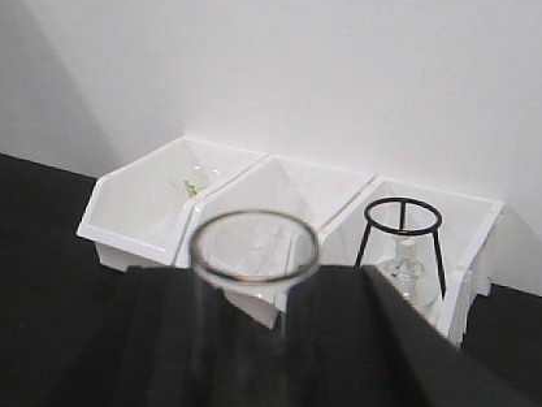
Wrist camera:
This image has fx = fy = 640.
Is it more than 140cm from the camera to the spot at 95,12? Reply YES or NO.
Answer:
NO
Is it more than 5.5cm from the camera to the spot at 193,289? Reply YES or NO.
Answer:
YES
Is it more than 30cm from the camera to the spot at 86,237? Reply YES or NO.
Answer:
YES
Is it more than 7cm from the camera to the spot at 429,356? Reply YES or NO.
Answer:
YES
